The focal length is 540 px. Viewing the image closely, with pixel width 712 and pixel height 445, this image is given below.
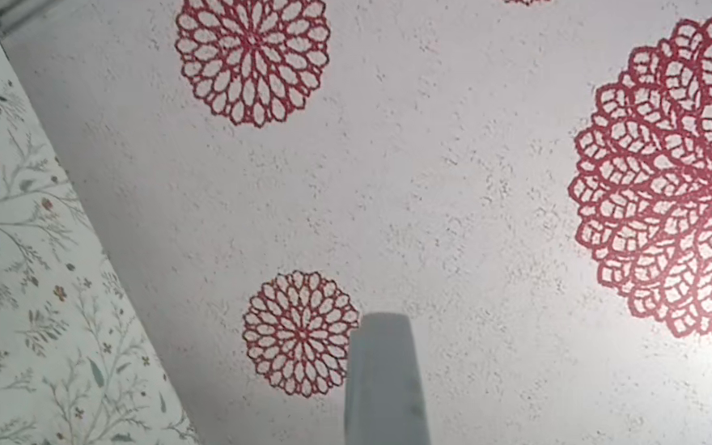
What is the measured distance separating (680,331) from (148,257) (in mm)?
722

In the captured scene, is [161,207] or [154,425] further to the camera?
[161,207]

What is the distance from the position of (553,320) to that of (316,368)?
329 mm

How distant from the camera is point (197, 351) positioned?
2.598ft

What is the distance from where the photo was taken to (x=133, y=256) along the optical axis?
2.583 feet

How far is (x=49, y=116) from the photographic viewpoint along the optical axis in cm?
77.7

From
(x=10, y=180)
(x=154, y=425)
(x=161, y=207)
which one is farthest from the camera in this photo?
(x=161, y=207)

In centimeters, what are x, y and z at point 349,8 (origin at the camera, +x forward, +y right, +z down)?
(69.2, -0.8, -25.3)

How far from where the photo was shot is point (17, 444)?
49.8 cm

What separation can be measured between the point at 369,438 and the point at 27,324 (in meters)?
0.593

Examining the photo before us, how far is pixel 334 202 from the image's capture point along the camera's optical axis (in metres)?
0.730

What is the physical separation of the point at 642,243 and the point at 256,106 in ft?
1.730

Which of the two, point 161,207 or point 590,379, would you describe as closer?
point 590,379

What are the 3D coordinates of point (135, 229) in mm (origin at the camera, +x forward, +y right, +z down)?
(781, -308, 9)

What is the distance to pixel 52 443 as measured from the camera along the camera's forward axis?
0.530 meters

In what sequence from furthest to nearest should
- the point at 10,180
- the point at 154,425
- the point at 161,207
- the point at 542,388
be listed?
the point at 161,207 → the point at 542,388 → the point at 154,425 → the point at 10,180

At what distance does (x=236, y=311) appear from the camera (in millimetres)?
774

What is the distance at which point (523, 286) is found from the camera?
70.5 centimetres

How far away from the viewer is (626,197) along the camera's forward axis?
66.8 cm

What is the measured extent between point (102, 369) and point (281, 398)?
25.0cm

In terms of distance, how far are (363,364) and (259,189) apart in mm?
676

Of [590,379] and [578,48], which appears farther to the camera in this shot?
[590,379]

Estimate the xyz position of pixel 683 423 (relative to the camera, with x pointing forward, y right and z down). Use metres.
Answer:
(0.696, 0.432, 0.249)
